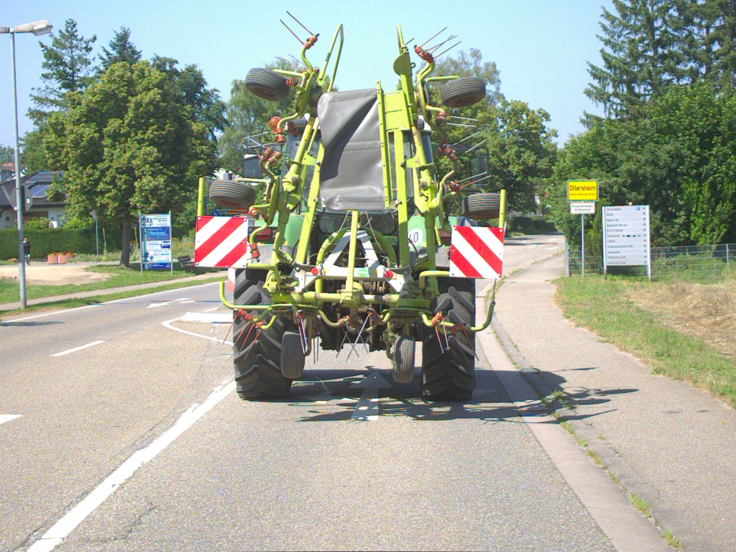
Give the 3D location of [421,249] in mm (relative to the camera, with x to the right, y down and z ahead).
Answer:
(445, -219, 13211)

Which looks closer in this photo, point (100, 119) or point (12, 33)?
point (12, 33)

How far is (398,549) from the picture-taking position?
805 cm

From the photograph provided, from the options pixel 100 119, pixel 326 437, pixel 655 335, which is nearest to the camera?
pixel 326 437

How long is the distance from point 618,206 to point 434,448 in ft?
120

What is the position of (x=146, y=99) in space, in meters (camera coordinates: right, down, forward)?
(-10.16, -8.04, 72.17)

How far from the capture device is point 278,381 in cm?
1456

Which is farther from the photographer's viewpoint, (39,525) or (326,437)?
(326,437)

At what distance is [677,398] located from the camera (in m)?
15.0

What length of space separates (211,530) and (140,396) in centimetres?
737

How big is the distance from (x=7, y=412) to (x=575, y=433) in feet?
17.1

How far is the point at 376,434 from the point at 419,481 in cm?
249

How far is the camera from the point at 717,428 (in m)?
12.5

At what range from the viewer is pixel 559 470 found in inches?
426

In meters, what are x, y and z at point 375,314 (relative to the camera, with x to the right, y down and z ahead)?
(0.07, 0.36, 14.81)

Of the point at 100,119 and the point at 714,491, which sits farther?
the point at 100,119

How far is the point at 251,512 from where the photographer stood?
354 inches

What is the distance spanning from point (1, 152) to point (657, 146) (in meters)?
27.4

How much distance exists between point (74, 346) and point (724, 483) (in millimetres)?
14767

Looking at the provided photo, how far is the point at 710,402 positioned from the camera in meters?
14.4

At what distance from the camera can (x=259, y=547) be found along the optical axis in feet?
26.3

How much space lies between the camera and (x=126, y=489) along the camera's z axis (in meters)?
9.85

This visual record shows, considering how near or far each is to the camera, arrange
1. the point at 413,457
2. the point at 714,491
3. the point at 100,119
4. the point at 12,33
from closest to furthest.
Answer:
the point at 714,491 < the point at 413,457 < the point at 12,33 < the point at 100,119
